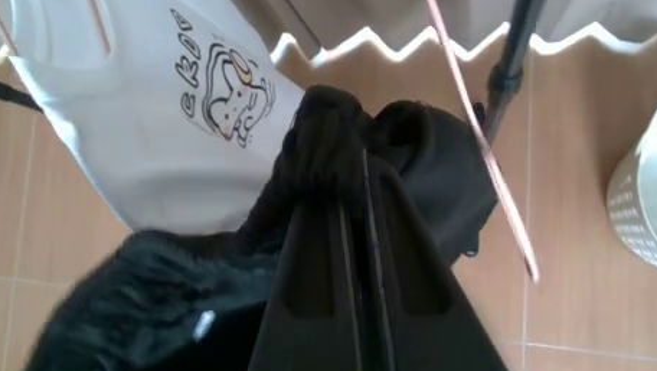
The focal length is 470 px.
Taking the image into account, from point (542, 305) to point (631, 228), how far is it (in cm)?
29.7

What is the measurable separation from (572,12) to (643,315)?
724mm

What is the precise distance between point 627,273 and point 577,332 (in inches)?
7.33

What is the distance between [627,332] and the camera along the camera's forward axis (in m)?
1.131

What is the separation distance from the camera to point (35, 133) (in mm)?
1674

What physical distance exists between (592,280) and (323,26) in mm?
915

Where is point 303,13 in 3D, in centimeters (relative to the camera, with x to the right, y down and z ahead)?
(-6.1, -40.4, 110.6)

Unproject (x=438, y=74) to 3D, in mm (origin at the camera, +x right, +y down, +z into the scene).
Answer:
(305, -308, 1316)

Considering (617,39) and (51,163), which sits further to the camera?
(51,163)

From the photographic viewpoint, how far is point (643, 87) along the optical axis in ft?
3.885

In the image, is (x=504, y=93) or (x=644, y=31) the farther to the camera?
(x=644, y=31)

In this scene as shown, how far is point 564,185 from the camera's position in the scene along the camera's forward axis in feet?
3.950

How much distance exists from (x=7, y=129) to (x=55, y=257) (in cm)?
54.4

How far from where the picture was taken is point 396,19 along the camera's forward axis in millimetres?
1184

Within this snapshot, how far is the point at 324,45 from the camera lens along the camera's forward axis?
1289mm

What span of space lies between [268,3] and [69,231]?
108.4 centimetres

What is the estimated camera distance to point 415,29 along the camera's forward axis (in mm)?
1255

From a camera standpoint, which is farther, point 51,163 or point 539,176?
point 51,163

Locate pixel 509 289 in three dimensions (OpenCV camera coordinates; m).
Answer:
(0.459, 0.265, 1.208)

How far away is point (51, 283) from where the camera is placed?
5.167 feet

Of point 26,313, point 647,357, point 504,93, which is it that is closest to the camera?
point 504,93

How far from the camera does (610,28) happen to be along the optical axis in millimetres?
1153

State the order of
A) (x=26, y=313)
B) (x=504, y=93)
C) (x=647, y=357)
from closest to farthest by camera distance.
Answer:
(x=504, y=93) → (x=647, y=357) → (x=26, y=313)
